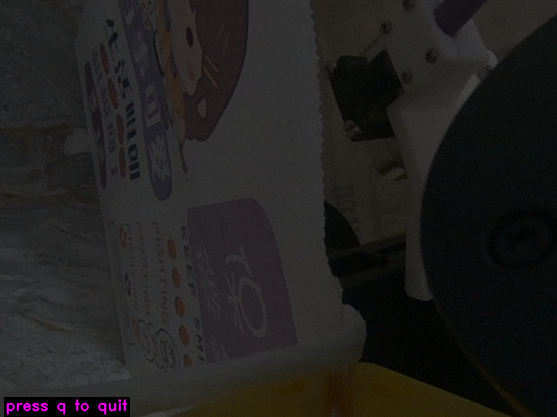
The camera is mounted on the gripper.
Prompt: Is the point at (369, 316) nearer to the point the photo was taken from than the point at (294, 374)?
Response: No.

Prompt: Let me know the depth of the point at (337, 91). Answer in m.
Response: Approx. 0.157 m.

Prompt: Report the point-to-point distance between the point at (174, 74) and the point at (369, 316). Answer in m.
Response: Approx. 0.090 m.

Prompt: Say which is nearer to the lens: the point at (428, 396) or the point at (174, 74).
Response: The point at (428, 396).

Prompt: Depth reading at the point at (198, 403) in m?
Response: Approx. 0.074 m.

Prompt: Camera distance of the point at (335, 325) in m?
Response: Approx. 0.089 m.

